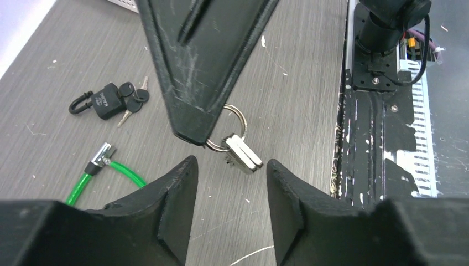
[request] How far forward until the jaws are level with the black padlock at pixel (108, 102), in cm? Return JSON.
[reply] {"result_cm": 23.5}
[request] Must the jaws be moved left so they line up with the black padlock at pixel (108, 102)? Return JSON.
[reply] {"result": true}
